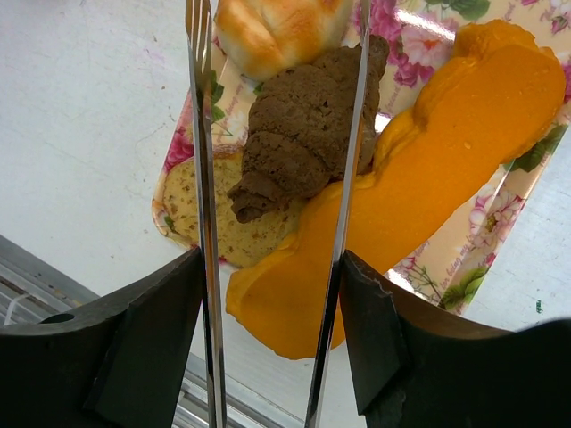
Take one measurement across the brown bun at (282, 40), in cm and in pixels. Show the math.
Actual span ≈ 6.8 cm
Edge pixels: (219, 40), (340, 40)
Apparent span = 340 − 219 = 121 px
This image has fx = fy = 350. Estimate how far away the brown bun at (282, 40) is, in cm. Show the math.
Depth = focal length × actual span ÷ apparent span = 350 × 6.8 ÷ 121 = 19.7 cm
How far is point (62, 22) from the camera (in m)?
0.264
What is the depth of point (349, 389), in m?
0.246
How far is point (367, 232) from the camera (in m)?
0.185
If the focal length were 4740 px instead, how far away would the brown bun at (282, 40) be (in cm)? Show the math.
Depth = focal length × actual span ÷ apparent span = 4740 × 6.8 ÷ 121 = 266.4 cm
